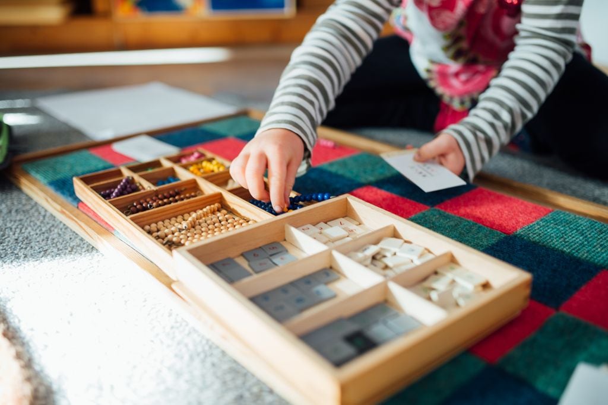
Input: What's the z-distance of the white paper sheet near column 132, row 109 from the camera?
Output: around 1117 millimeters
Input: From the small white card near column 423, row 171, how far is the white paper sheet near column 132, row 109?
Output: around 522 millimeters
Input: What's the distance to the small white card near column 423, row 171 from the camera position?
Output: around 736 millimeters
